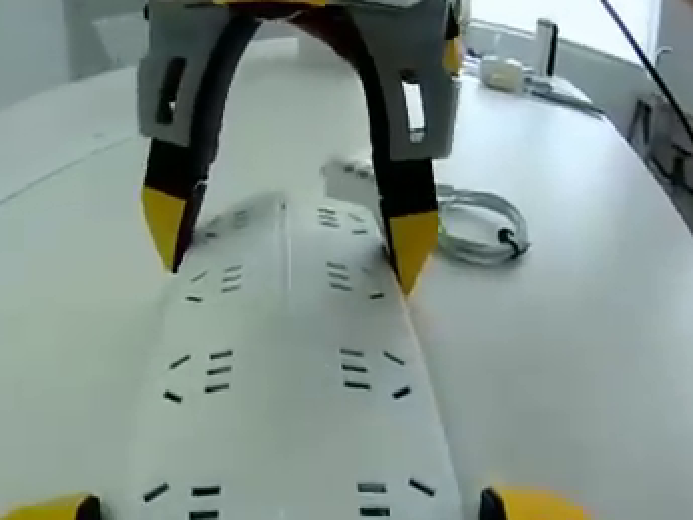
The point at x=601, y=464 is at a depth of 0.131m.
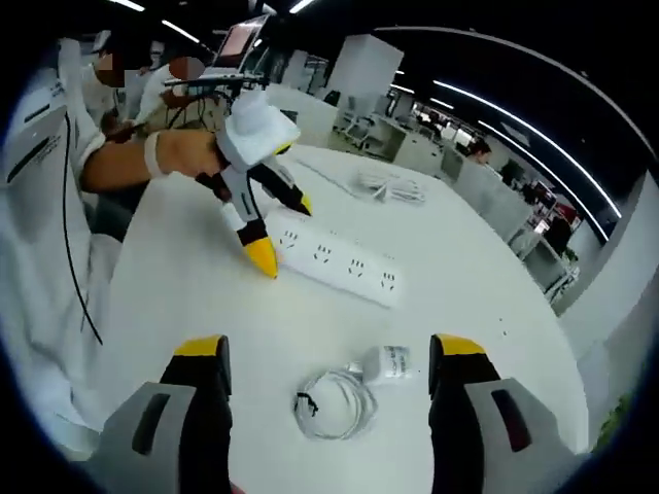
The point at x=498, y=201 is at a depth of 0.903m.
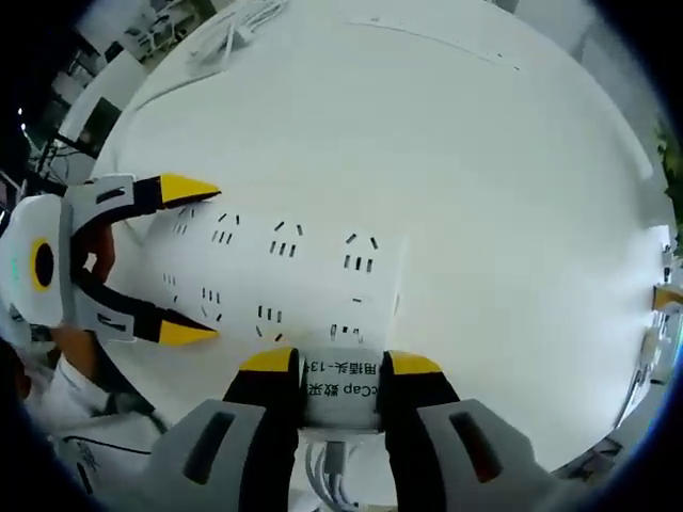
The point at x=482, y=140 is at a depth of 0.160m.
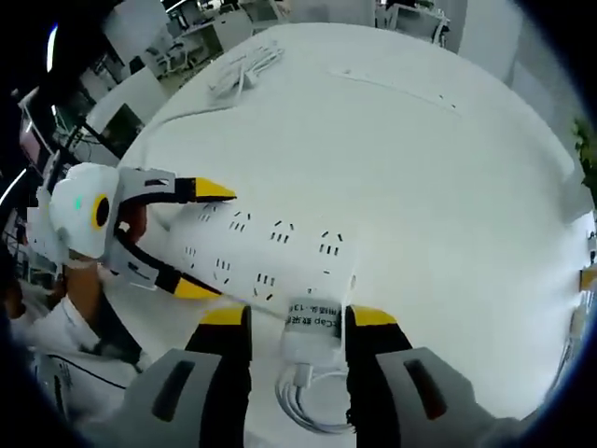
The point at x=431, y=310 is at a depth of 0.156m.
